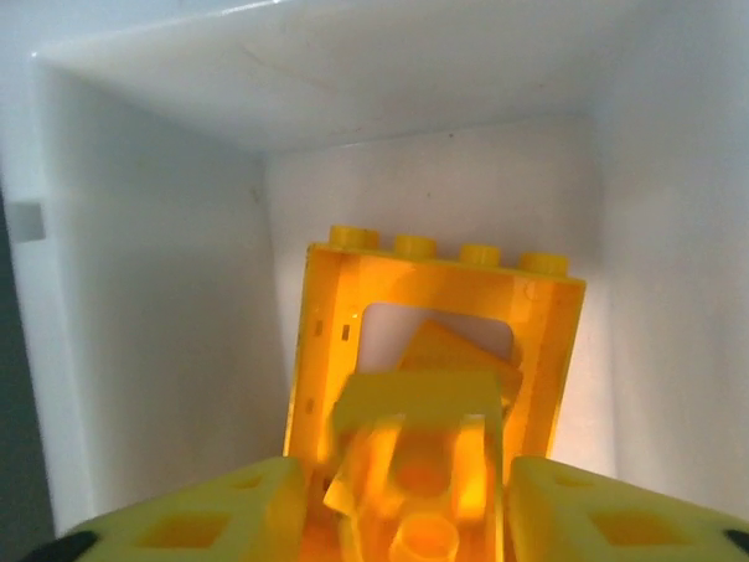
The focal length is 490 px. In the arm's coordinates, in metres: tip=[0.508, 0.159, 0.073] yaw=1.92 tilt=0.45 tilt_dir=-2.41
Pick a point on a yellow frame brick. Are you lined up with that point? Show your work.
Yellow frame brick: at (552, 357)
Where the gripper would land: (405, 480)
Error right in the picture: about 0.031 m
Error up in the picture: about 0.018 m
Picture right, in the arm's axes = (cos(yaw), sin(yaw)) = (cos(1.92), sin(1.92)) = (-0.342, 0.940)
Picture up, in the arm's axes = (-sin(yaw), cos(yaw)) = (-0.940, -0.342)
Move = error right * picture right + error up * picture up = 0.031 * (-0.342, 0.940) + 0.018 * (-0.940, -0.342) = (-0.028, 0.023) m
New position = tip + move = (0.508, 0.159) + (-0.028, 0.023) = (0.480, 0.182) m
Distance to move = sqrt((-0.028)^2 + 0.023^2) = 0.036 m
Lined up (within 0.02 m)? 0.036 >= 0.02, so no
